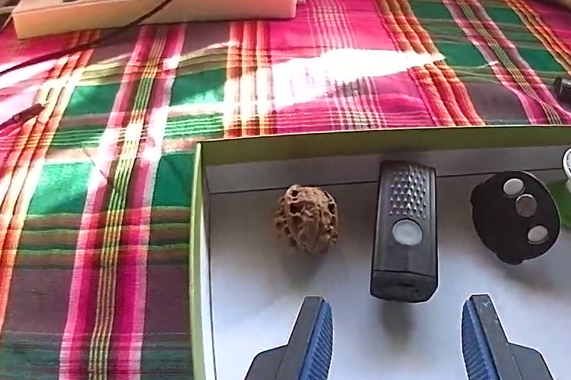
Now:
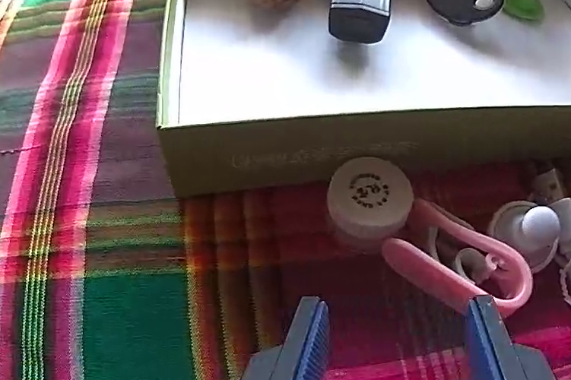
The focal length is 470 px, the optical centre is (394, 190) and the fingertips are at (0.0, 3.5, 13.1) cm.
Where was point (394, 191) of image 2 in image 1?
out of view
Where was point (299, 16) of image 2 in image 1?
[337, 260]
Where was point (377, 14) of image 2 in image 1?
[424, 279]
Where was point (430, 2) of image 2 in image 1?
[479, 232]
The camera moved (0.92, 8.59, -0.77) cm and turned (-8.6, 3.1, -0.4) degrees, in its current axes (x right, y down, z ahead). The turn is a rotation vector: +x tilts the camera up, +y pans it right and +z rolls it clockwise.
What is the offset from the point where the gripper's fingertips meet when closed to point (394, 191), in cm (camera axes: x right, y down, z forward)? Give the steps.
In image 1: out of view, so can't triangulate
Depth by eye ≈ 15.0 cm
Right of the camera = (x - centre x) * depth / focal length = (394 - 394) * 15.0 / 470 = 0.0 cm
Down from the camera = (y - centre y) * depth / focal length = (191 - 190) * 15.0 / 470 = 0.0 cm
From the fingertips = (right, down, depth) - fingertips = (0.0, 0.0, 15.0) - (0.0, 3.5, 13.1) = (0.0, -3.5, 1.9) cm
Between the fingers? no
